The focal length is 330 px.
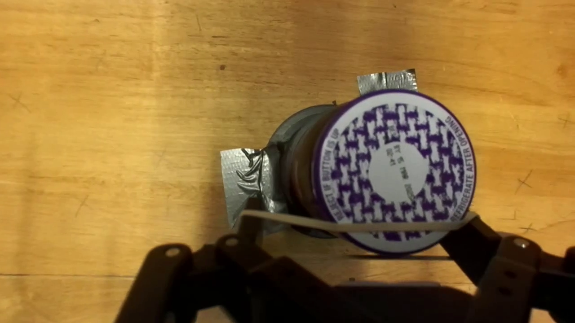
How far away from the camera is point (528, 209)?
0.277 m

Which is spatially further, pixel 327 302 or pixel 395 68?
pixel 395 68

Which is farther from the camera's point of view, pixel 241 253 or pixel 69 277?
pixel 69 277

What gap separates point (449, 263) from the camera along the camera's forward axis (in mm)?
271

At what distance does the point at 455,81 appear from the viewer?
10.78 inches

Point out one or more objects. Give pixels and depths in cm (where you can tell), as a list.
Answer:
- lid [398, 166]: 12.7 cm
- pale rubber band [292, 219]

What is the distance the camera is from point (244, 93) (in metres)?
0.257

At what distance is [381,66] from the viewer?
0.268 m

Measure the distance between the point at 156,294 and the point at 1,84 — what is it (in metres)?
0.251

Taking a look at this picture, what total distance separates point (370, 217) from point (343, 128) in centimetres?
3.6

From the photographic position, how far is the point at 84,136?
24.5 centimetres

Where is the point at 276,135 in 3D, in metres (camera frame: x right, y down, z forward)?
(-0.010, -0.022, 0.257)

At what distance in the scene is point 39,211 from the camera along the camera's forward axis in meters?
0.241

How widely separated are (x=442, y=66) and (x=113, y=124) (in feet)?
0.868

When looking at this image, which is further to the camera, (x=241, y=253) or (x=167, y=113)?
(x=167, y=113)

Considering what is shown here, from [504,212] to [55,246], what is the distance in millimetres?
352

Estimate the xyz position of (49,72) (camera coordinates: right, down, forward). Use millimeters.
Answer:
(-178, -67, 245)

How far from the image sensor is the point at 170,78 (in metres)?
0.252
